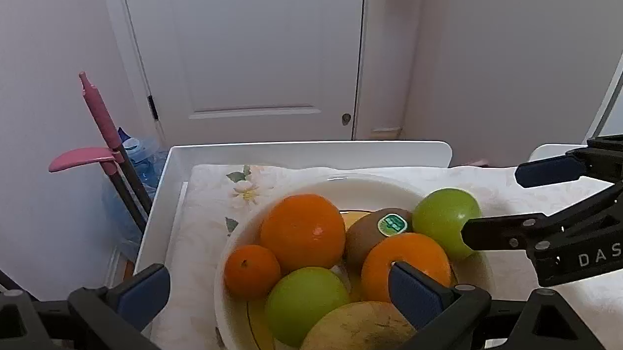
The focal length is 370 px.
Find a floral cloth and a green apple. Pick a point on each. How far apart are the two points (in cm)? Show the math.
Floral cloth: pixel (240, 191), depth ≈ 33.4 cm
Green apple: pixel (307, 294), depth ≈ 21.4 cm
Difference across the image ≈ 7.8 cm
Depth difference = 33.4 - 21.4 = 12.0 cm
Total distance = sqrt(difference across the image^2 + depth difference^2) = sqrt(7.8^2 + 12.0^2) = 14.3 cm
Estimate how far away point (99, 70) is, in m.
1.01
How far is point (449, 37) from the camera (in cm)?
86.9
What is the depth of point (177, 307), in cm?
25.3
